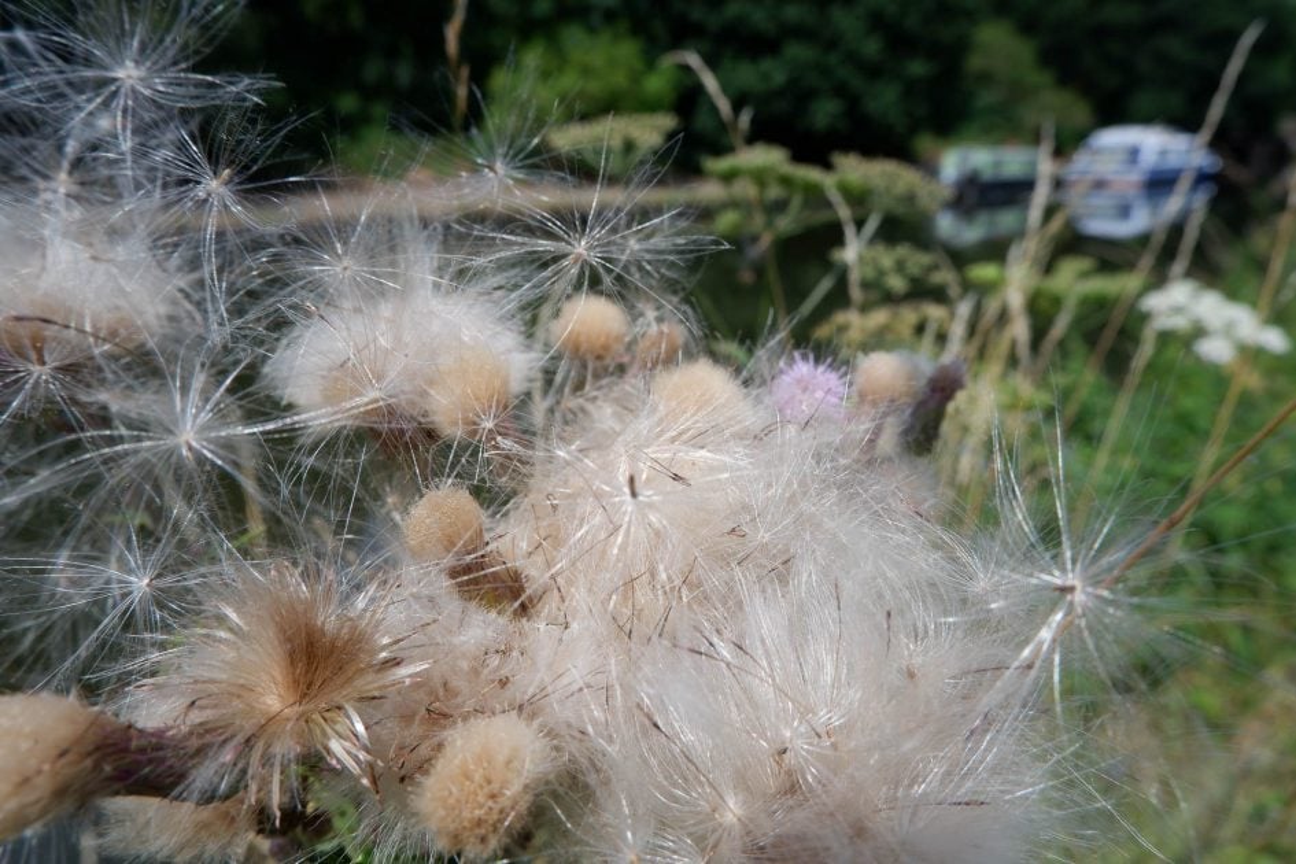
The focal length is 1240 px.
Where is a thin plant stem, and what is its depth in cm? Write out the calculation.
Position in the image: (1165, 226)
Edges: (1066, 424), (1258, 21)
Size in the image = sqrt((1258 - 1066)^2 + (424 - 21)^2) = 446 px
Actual size: about 35.0 cm
Distance = focal length * actual size / size in the image = 1240 * 35.0 / 446 = 97.3 cm
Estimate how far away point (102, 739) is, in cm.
57.9
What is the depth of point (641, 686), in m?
0.607
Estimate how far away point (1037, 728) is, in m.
0.622
